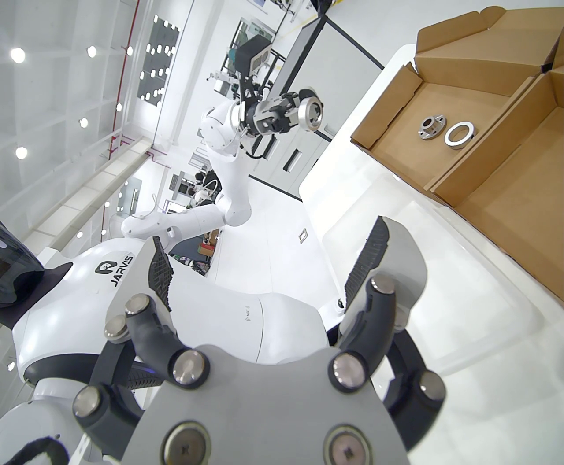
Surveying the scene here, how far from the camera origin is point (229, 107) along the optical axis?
436 mm

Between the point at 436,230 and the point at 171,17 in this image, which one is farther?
the point at 171,17

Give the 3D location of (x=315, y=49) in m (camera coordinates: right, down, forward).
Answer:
(0.183, -0.694, 0.799)

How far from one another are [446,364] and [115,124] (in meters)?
7.540

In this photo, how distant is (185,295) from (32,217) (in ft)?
19.472

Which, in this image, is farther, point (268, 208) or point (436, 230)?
point (268, 208)

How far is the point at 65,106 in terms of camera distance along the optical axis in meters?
3.971

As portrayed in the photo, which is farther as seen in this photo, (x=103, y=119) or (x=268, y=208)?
(x=103, y=119)

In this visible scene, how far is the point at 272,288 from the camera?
8.621 ft

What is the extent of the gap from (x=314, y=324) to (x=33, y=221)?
6146mm

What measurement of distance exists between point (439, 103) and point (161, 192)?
6.763m

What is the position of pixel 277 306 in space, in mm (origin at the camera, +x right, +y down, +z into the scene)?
(19, 205, 533)

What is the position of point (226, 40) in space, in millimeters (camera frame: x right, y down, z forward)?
(-981, -4317, 4732)

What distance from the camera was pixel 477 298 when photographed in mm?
273

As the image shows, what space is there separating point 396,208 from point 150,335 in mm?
499

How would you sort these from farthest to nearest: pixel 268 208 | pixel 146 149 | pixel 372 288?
pixel 146 149 → pixel 268 208 → pixel 372 288

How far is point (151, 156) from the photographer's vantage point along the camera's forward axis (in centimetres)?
614.5

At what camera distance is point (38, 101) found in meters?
3.378

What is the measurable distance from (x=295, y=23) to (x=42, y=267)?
571.0 cm

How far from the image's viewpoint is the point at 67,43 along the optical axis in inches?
133.61

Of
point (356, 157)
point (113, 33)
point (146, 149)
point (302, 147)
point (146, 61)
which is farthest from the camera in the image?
point (146, 149)

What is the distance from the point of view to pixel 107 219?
595.5cm

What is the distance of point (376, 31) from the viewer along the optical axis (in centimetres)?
218.9
